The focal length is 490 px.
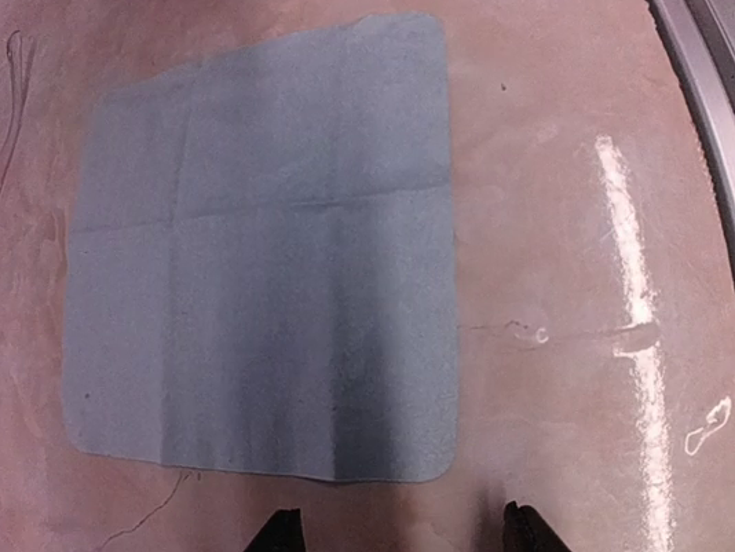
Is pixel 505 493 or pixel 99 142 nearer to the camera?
pixel 505 493

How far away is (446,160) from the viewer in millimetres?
124

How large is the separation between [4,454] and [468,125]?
0.214m

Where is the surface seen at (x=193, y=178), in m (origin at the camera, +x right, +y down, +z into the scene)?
(-0.055, -0.031, 0.146)

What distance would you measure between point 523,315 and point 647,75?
78 millimetres

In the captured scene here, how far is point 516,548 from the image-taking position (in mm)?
81

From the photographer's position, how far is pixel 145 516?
0.426ft

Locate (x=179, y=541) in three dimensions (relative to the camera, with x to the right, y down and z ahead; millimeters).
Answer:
(-58, 80, 125)

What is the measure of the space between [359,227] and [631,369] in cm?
7.7

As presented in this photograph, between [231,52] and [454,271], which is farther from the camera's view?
[231,52]

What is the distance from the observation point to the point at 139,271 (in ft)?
0.478

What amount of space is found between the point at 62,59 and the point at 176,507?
8.06 inches

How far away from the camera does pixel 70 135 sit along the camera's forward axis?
172 millimetres

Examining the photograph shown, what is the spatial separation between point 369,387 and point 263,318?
0.035m

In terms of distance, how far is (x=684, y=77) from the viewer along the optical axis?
109 millimetres

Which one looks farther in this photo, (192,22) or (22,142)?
(22,142)

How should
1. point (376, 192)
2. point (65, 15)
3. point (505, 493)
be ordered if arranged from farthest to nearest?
1. point (65, 15)
2. point (376, 192)
3. point (505, 493)

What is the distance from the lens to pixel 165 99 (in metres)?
0.158

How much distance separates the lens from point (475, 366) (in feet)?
0.368

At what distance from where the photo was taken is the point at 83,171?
164 millimetres

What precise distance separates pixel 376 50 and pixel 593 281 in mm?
91

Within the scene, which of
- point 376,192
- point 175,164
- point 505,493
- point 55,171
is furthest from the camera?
point 55,171

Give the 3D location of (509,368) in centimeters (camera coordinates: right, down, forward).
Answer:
(3.3, 2.2, 11.0)
